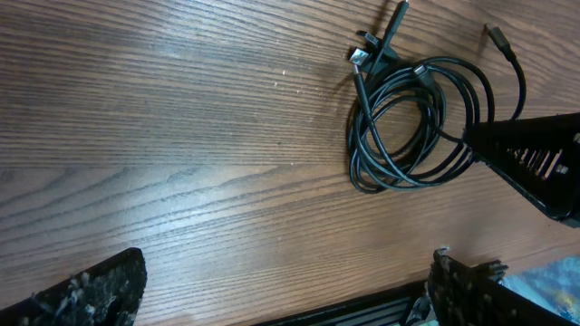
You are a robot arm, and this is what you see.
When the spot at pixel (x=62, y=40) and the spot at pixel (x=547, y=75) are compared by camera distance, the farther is the spot at pixel (x=547, y=75).
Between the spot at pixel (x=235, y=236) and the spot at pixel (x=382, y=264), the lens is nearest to the spot at pixel (x=235, y=236).
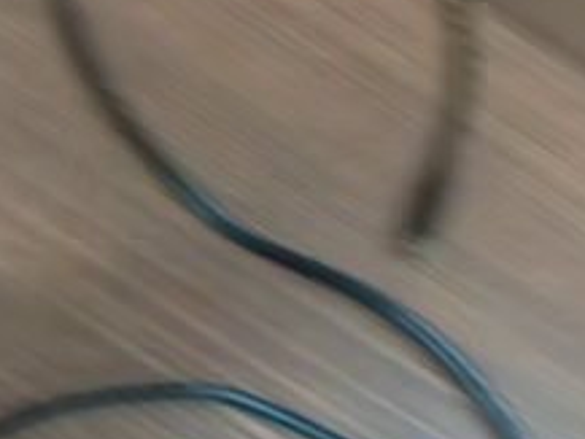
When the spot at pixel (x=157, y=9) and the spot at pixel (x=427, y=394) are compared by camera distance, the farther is the spot at pixel (x=157, y=9).
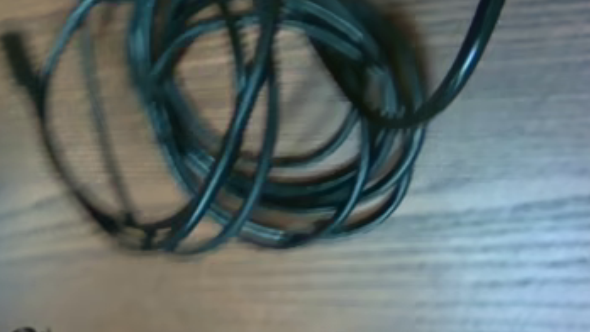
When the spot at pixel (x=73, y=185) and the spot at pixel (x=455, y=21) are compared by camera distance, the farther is the spot at pixel (x=73, y=185).
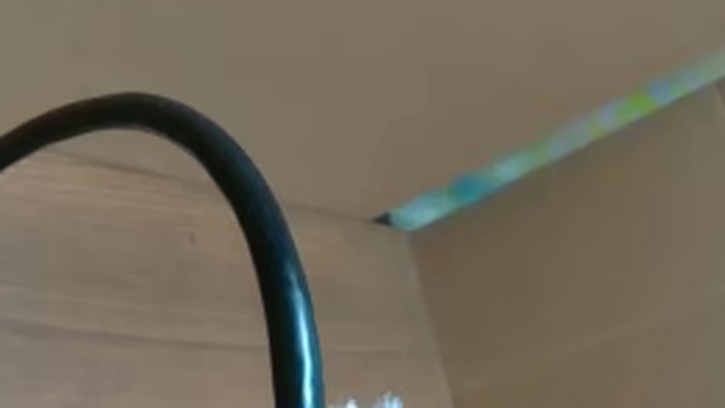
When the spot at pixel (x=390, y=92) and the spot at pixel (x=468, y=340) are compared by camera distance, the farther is the spot at pixel (x=468, y=340).
